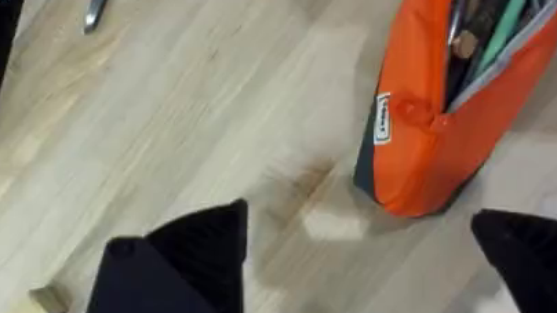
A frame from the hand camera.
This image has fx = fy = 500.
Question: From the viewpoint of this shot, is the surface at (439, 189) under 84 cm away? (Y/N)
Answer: Y

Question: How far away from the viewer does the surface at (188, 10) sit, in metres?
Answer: 0.466

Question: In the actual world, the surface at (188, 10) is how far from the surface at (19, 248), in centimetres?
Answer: 27.4

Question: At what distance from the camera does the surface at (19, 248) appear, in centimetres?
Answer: 45.9

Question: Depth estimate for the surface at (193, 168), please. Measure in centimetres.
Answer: 44.3

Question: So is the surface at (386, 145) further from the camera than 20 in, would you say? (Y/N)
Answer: N

